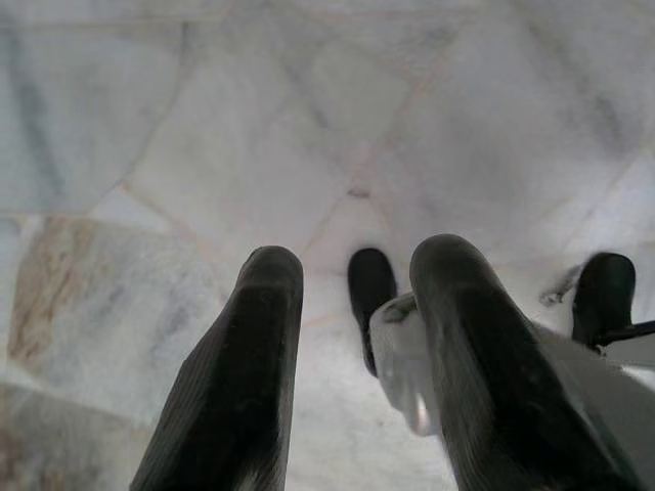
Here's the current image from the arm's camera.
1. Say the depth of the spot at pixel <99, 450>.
~704mm
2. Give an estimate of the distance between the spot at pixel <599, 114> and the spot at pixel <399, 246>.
~344mm
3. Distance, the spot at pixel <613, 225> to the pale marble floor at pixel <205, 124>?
~632mm
